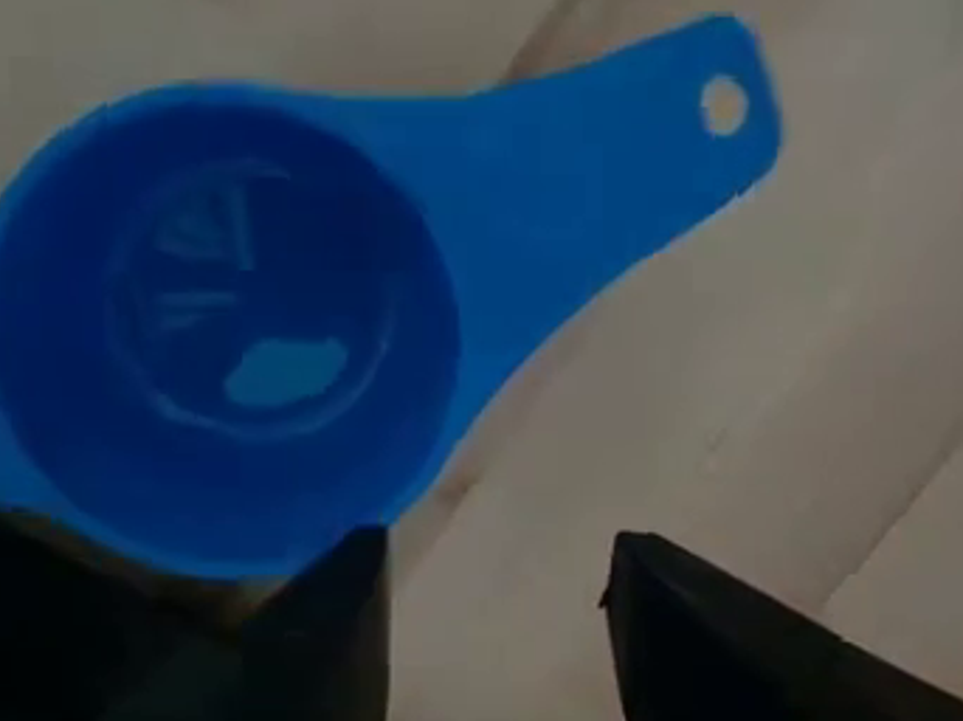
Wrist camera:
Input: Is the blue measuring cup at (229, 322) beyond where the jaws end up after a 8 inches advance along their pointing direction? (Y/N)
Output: N
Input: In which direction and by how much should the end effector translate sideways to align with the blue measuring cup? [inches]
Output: left by 2.1 inches
